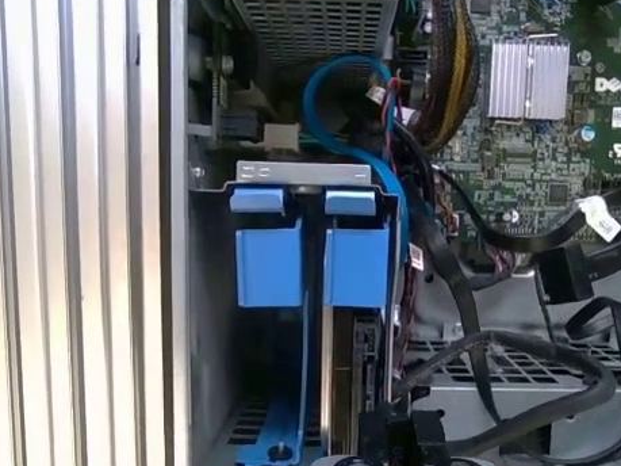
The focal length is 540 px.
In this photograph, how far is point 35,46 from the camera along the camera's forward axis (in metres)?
0.342

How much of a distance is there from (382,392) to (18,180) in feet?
0.900

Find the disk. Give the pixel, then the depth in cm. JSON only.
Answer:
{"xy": [353, 370], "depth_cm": 18.5}

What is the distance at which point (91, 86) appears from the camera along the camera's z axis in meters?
0.342

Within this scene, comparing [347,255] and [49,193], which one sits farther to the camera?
[49,193]

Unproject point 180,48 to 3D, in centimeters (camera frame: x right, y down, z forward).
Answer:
(-3.8, -5.4, 16.4)

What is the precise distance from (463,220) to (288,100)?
4.91 inches

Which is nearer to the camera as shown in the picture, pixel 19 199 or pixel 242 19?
pixel 242 19

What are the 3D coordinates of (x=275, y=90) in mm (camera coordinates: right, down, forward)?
(-15, -63, 243)

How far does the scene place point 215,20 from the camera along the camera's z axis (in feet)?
0.628

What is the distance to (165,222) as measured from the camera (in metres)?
0.170

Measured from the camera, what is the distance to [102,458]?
354mm

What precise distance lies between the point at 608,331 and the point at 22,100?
0.376 meters

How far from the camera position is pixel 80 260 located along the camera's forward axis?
13.67 inches

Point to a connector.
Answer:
(567,272)

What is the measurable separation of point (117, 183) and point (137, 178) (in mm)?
13

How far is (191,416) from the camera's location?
0.179m

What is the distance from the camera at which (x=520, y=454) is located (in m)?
0.226

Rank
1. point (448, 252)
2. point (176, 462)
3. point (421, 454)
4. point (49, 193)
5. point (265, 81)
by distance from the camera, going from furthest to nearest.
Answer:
point (49, 193), point (265, 81), point (448, 252), point (176, 462), point (421, 454)
